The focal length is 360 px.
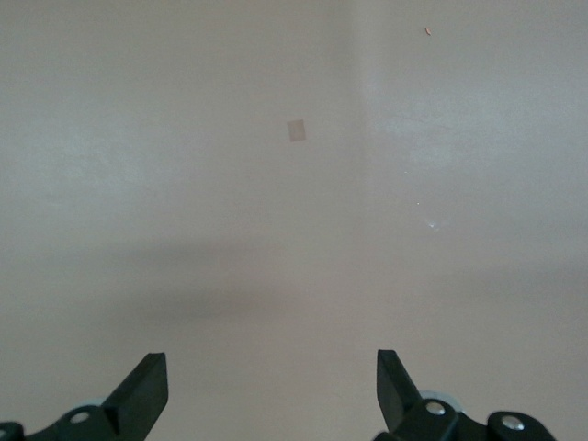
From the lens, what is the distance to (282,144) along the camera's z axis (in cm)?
52.3

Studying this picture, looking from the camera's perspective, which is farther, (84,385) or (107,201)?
(84,385)

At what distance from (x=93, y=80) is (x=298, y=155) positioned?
1.060 feet

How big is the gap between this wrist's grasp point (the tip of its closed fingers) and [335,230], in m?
0.382

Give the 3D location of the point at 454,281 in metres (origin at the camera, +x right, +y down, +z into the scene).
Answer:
(0.239, 0.087, 0.538)

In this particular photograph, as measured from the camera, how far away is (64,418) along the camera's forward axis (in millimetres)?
103

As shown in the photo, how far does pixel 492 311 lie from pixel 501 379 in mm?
113

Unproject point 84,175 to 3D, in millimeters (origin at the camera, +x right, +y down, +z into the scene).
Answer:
(-325, -76, 540)

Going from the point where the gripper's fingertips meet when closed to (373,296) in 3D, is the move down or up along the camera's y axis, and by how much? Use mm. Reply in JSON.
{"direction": "down", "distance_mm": 48}

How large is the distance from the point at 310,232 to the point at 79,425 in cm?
44.8

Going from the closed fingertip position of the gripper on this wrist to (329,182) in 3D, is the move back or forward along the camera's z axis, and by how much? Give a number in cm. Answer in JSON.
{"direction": "forward", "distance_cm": 36.3}

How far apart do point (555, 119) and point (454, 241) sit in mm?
221

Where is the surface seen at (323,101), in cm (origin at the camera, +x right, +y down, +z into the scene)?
(3.9, -17.8, 51.3)

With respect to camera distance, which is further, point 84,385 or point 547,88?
point 84,385

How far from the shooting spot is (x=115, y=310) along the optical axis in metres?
0.564

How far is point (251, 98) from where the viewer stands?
1.695 feet

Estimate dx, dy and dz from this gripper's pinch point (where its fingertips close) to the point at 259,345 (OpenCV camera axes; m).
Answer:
(-0.049, 0.130, 0.399)

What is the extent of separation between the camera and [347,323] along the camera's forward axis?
1.814 feet

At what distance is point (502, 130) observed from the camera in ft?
1.669

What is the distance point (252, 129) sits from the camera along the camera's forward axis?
52.2 cm

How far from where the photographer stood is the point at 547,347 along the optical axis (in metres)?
0.545

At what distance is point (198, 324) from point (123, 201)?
8.81 inches

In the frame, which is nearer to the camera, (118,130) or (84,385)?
(118,130)

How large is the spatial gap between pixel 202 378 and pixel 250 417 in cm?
10.1

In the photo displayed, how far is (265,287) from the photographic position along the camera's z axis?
551 millimetres
